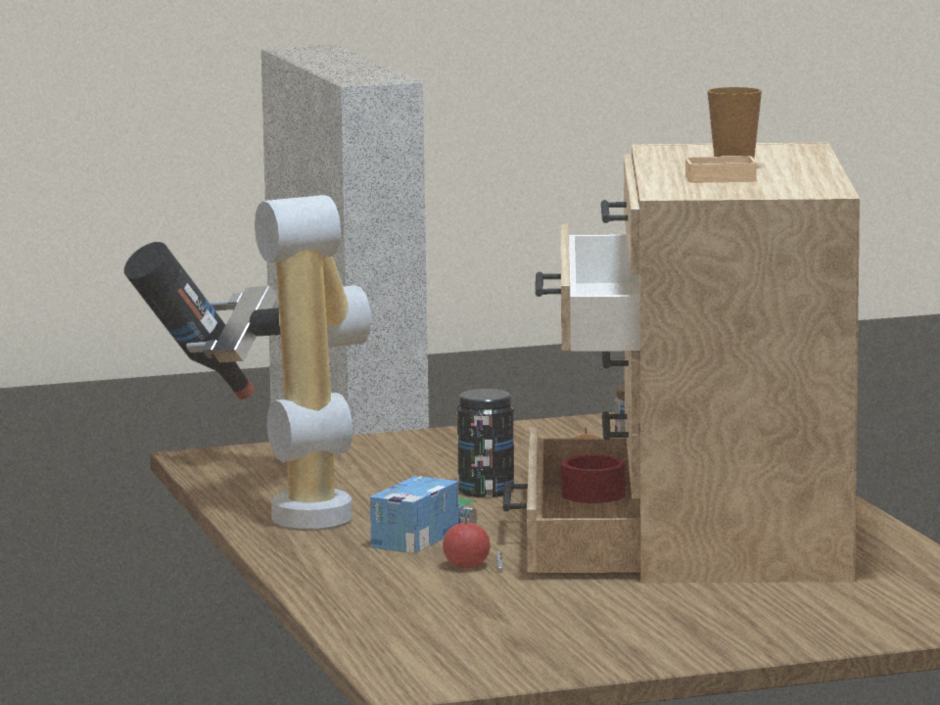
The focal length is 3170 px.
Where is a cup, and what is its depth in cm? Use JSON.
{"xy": [734, 119], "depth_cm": 429.2}
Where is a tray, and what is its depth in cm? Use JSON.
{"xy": [721, 169], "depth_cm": 423.0}
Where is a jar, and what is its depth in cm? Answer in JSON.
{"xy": [485, 442], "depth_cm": 462.2}
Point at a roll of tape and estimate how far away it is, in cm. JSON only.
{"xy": [593, 479], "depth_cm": 455.0}
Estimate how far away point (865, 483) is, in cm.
766.4
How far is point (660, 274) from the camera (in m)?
4.117
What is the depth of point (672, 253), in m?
4.111
